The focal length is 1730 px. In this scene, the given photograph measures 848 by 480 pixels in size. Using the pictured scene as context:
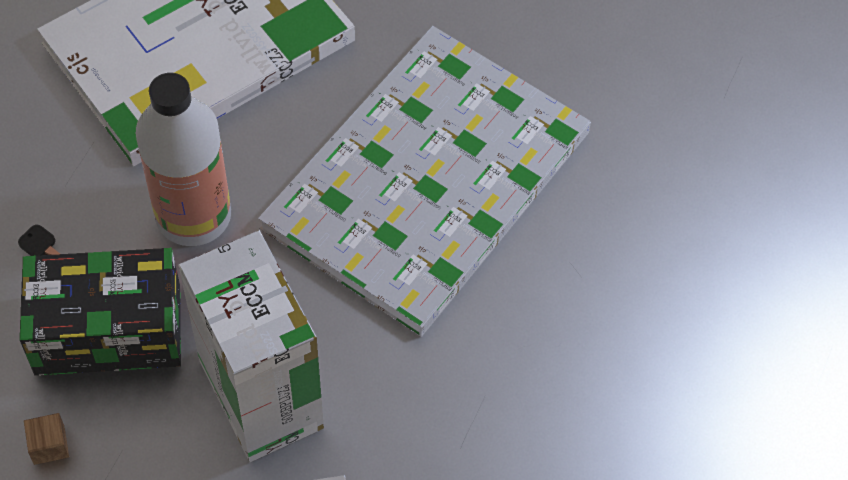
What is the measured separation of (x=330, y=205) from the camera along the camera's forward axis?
55.46 inches

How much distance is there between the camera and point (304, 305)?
138.4 centimetres

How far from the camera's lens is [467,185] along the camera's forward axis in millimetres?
1421

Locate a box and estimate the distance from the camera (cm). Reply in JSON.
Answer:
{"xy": [254, 344], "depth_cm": 118.8}

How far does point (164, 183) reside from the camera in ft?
4.350

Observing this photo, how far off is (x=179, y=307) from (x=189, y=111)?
0.573 ft

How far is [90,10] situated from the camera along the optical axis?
4.907 feet

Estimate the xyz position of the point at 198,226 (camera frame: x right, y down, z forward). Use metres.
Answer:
(-0.180, -0.011, 1.383)

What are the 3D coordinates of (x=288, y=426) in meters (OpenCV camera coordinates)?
(-0.101, 0.140, 1.296)

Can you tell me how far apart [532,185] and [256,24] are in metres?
0.282

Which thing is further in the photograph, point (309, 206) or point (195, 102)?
point (309, 206)

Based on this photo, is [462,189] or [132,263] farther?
[462,189]

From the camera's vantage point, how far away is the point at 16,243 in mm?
1407

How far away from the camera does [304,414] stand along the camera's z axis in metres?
1.292

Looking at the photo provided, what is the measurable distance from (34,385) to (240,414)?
20.3 centimetres

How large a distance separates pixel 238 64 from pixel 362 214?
7.09 inches

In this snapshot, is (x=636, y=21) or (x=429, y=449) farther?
(x=636, y=21)

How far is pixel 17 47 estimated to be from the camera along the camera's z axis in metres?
1.501
